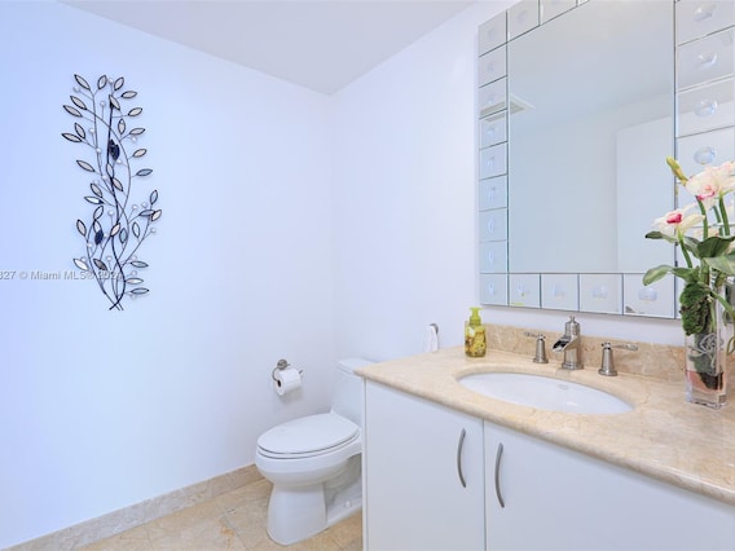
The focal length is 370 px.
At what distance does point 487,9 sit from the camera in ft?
4.93

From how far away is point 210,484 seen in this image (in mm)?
1948

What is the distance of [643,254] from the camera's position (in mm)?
1124

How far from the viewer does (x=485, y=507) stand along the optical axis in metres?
0.90

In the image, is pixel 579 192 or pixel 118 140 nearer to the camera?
pixel 579 192

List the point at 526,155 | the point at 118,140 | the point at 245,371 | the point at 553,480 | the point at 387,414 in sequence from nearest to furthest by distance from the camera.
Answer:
the point at 553,480, the point at 387,414, the point at 526,155, the point at 118,140, the point at 245,371

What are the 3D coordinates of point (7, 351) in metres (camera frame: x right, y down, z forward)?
(-1.42, 0.30, 1.49)

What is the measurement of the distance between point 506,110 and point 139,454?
7.28ft

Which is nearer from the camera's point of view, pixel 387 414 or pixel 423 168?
pixel 387 414

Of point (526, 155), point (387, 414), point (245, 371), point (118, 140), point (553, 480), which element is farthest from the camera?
point (245, 371)

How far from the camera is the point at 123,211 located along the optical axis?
1717 millimetres

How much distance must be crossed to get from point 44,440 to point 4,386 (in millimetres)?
275

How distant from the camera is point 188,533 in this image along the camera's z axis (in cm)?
170

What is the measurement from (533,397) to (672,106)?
0.95 m

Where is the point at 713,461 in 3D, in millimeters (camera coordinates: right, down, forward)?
(590, 316, 634)

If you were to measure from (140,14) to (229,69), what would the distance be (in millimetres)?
447

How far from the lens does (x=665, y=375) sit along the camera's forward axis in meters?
1.06

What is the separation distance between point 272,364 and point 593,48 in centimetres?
203

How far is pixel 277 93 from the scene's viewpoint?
219 cm

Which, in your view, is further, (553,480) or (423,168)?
(423,168)

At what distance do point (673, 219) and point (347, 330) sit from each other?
1726mm

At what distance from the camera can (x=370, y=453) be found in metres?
1.25

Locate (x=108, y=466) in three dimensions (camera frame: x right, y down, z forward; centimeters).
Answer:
(-117, 86, 170)
